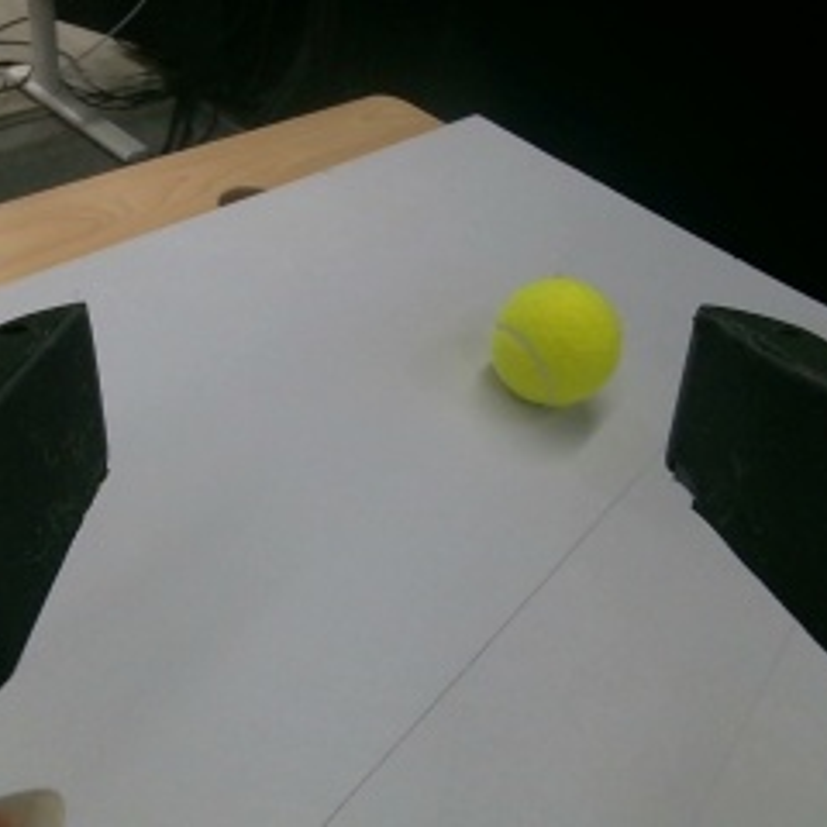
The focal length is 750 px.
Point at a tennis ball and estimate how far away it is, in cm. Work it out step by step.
Pixel: (556, 329)
Edge pixels: (494, 341), (621, 341)
Size in pixels = 621 - 494 = 127 px
True size ≈ 6.2 cm
Depth = focal length * true size / size in pixels = 750 * 6.2 / 127 = 36.6 cm
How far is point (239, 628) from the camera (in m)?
0.280
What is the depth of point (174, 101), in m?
2.133
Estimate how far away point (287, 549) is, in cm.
30.9
